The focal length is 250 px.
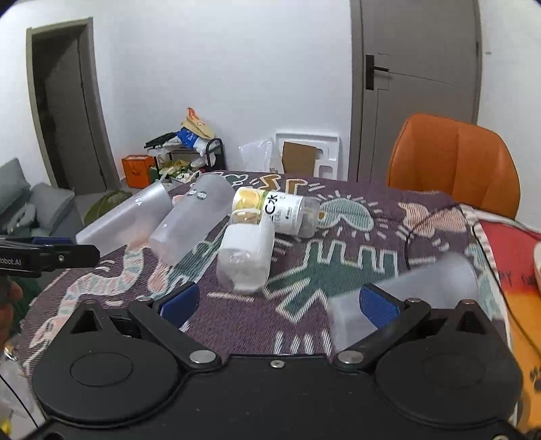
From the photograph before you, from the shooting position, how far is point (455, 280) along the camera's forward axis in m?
0.197

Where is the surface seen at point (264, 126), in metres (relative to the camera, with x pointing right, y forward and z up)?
(-0.096, 1.790, 0.723)

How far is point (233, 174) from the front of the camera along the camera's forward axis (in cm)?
62.3

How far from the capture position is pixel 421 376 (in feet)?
0.141

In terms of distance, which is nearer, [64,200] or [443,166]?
[443,166]

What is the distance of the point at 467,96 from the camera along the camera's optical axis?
1.138m

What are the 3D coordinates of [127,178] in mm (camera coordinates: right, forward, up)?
(-1688, 2435, 496)

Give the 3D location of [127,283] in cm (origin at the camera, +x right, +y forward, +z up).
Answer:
(-22.0, 31.3, -8.8)

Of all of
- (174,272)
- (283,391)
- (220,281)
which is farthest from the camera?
(174,272)

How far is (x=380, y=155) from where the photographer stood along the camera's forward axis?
63.08 inches

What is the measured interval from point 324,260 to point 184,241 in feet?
0.662

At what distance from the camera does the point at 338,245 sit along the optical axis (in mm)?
373

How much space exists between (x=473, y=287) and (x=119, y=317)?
0.276 m

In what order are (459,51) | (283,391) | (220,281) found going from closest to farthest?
(283,391), (220,281), (459,51)

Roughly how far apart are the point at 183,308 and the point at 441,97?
1.784m

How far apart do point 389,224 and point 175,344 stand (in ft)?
1.337

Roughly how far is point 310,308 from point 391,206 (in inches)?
10.81

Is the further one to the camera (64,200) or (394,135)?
(394,135)

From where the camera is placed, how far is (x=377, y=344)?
0.200 ft

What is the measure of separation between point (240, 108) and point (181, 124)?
21.21 inches

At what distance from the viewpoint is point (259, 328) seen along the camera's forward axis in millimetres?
262

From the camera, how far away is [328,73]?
1.434m

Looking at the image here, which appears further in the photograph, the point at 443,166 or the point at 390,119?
the point at 390,119
